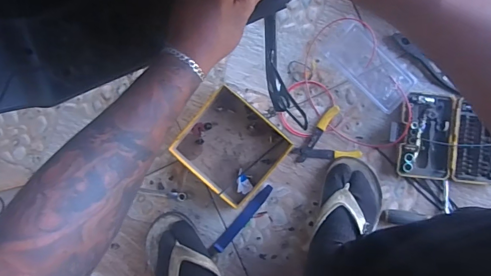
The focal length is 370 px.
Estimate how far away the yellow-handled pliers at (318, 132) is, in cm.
70.0
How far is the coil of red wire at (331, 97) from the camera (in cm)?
69.1
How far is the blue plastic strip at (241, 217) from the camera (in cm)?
70.6
